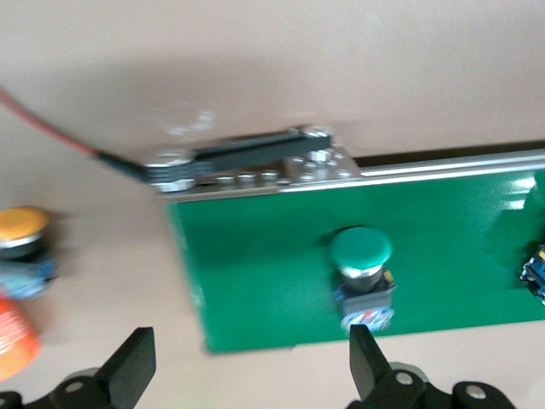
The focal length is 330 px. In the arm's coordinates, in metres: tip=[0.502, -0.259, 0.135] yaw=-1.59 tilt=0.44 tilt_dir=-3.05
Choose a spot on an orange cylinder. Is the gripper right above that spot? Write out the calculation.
Orange cylinder: at (20, 342)
Where the gripper would land: (253, 242)
Offset right in the picture ≈ -0.240 m
Offset up in the picture ≈ -0.138 m
Picture right, in the arm's axes = (cos(yaw), sin(yaw)) = (cos(-1.59), sin(-1.59)) = (-0.019, -1.000)
Picture up, in the arm's axes = (-sin(yaw), cos(yaw)) = (1.000, -0.019)
Move = offset right × picture right + offset up × picture up = -0.240 × (-0.019, -1.000) + (-0.138) × (1.000, -0.019) = (-0.133, 0.243) m
Target = tip + move = (0.502, -0.259) + (-0.133, 0.243) = (0.369, -0.016) m
Distance to move = √((-0.133)² + 0.243²) = 0.277 m
Lined up (within 0.02 m)? 0.277 ≥ 0.02, so no
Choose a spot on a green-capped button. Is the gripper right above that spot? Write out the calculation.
Green-capped button: at (358, 247)
Where the gripper would land: (253, 242)
Offset right in the picture ≈ 0.072 m
Offset up in the picture ≈ -0.003 m
Picture right, in the arm's axes = (cos(yaw), sin(yaw)) = (cos(-1.59), sin(-1.59)) = (-0.019, -1.000)
Picture up, in the arm's axes = (-sin(yaw), cos(yaw)) = (1.000, -0.019)
Move = offset right × picture right + offset up × picture up = 0.072 × (-0.019, -1.000) + (-0.003) × (1.000, -0.019) = (-0.004, -0.072) m
Target = tip + move = (0.502, -0.259) + (-0.004, -0.072) = (0.498, -0.331) m
Distance to move = √((-0.004)² + (-0.072)²) = 0.072 m
Lined up (within 0.02 m)? 0.072 ≥ 0.02, so no
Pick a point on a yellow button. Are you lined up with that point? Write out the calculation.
Yellow button: at (20, 221)
Where the gripper would land: (253, 242)
Offset right in the picture ≈ -0.194 m
Offset up in the picture ≈ -0.005 m (measured parallel to the ground, though from here the point appears above the landing spot)
Picture right, in the arm's axes = (cos(yaw), sin(yaw)) = (cos(-1.59), sin(-1.59)) = (-0.019, -1.000)
Picture up, in the arm's axes = (-sin(yaw), cos(yaw)) = (1.000, -0.019)
Move = offset right × picture right + offset up × picture up = -0.194 × (-0.019, -1.000) + (-0.005) × (1.000, -0.019) = (-0.001, 0.194) m
Target = tip + move = (0.502, -0.259) + (-0.001, 0.194) = (0.501, -0.065) m
Distance to move = √((-0.001)² + 0.194²) = 0.194 m
Lined up (within 0.02 m)? 0.194 ≥ 0.02, so no
